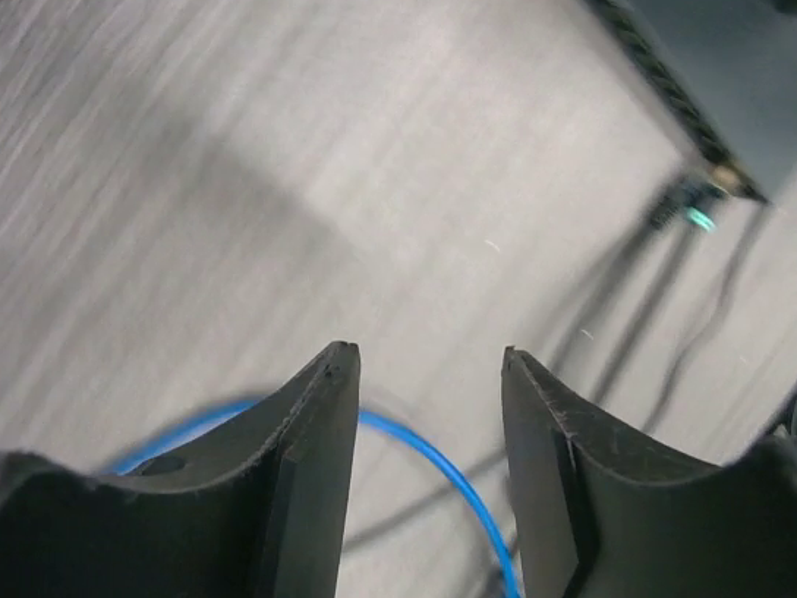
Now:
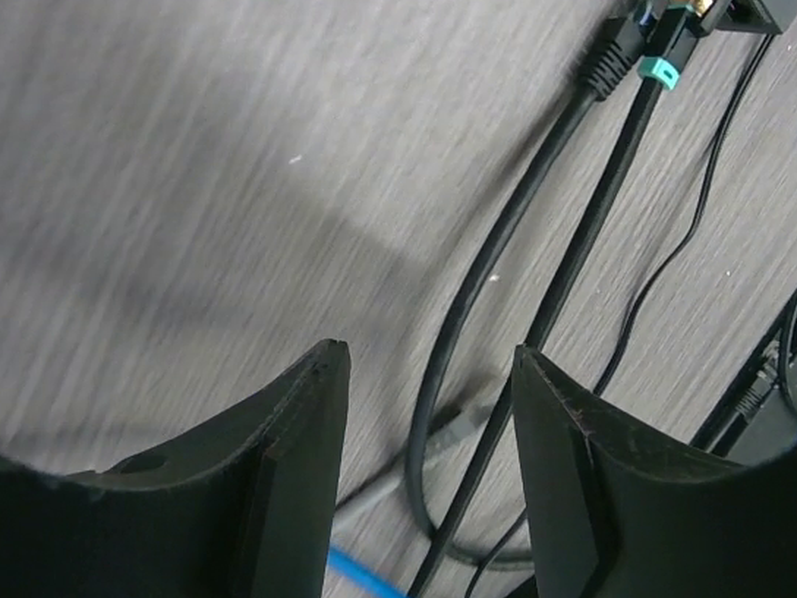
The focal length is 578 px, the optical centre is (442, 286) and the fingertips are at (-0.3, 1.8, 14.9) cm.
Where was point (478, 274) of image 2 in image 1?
[571, 336]
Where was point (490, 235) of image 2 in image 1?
[583, 306]
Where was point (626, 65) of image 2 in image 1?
[675, 212]
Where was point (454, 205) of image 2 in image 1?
[565, 286]
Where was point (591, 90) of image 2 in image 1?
[655, 224]
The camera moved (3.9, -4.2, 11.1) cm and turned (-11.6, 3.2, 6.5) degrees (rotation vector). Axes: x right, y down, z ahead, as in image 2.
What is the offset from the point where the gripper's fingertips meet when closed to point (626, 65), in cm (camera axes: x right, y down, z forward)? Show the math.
Same point in image 1: (675, 212)
Lens distortion: small
With the camera's turn undone = (675, 212) rotated by (11.6, -3.2, -6.5) degrees = (632, 66)
Shift in x = 632 - 626 = 6 px, too small to triangulate
Depth: about 17.5 cm
Right of the camera = (x - centre x) * depth / focal length = (626 - 442) * 17.5 / 578 = 5.6 cm
Down from the camera = (y - centre y) * depth / focal length = (65 - 286) * 17.5 / 578 = -6.7 cm
Offset = (right, down, depth) - fingertips = (5.6, -6.7, 17.5) - (-0.3, 1.8, 14.9) = (5.9, -8.5, 2.6) cm
Between the fingers? no
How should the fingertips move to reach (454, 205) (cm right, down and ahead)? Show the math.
Same point in image 1: (565, 286)
Lens distortion: small
With the camera's turn undone = (565, 286) rotated by (11.6, -3.2, -6.5) degrees = (527, 156)
Shift in x = 527 - 454 = 73 px
Pixels from centre = 527 - 442 = 85 px
Depth = (focal length * move right - pixels from centre * move ahead) / shift = (578 * 3.9 - 85 * 11.1) / 73 = (2254.2 - 943.5) / 73 = 1310.7 / 73 = 18.0 cm
Right of the camera = (x - centre x) * depth / focal length = (454 - 442) * 18.0 / 578 = 0.4 cm
Down from the camera = (y - centre y) * depth / focal length = (205 - 286) * 18.0 / 578 = -2.5 cm
Offset = (right, down, depth) - fingertips = (0.4, -2.5, 18.0) - (-0.3, 1.8, 14.9) = (0.7, -4.3, 3.1) cm
Between the fingers? no
